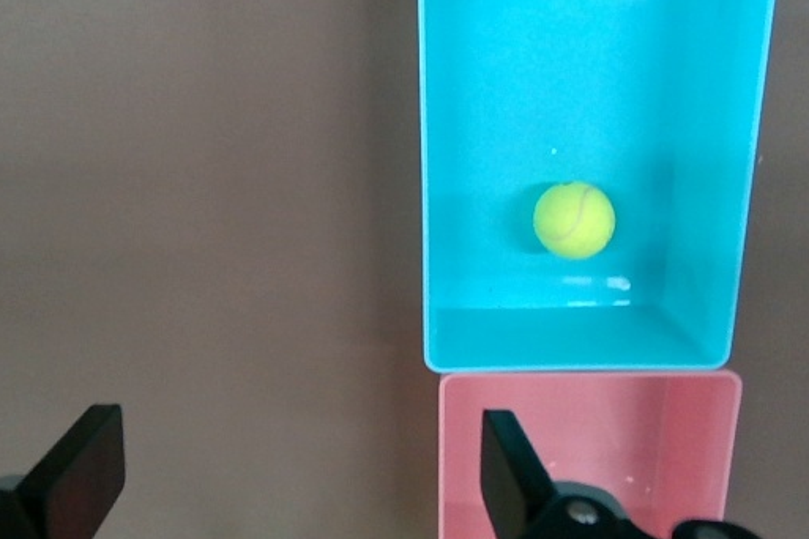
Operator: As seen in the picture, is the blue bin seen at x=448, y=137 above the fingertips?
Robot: yes
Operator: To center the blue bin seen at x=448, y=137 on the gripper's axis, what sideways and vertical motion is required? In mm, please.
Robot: 105 to the right, 71 up
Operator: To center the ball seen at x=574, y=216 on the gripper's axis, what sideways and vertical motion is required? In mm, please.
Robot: 202 to the right, 7 up
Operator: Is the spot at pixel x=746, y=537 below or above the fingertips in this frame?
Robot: below
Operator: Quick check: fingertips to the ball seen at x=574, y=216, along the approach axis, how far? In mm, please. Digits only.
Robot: 341
